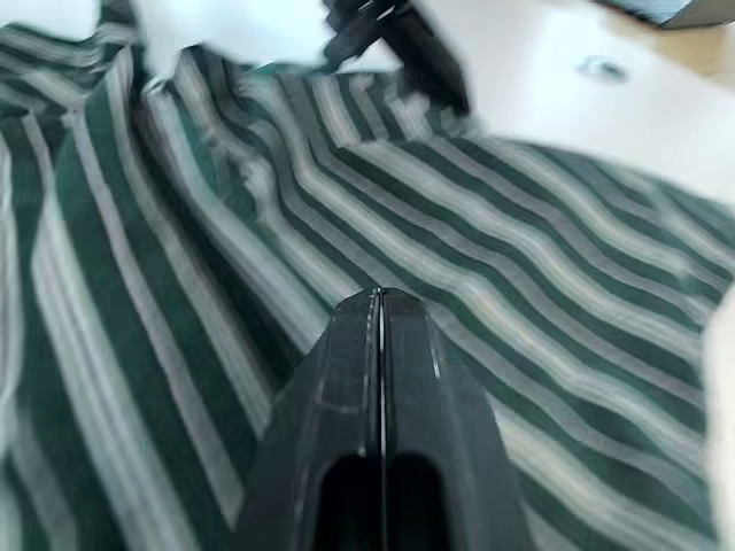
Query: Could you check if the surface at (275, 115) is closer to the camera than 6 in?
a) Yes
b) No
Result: b)
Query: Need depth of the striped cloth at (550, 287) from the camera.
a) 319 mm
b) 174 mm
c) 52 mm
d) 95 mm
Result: b)
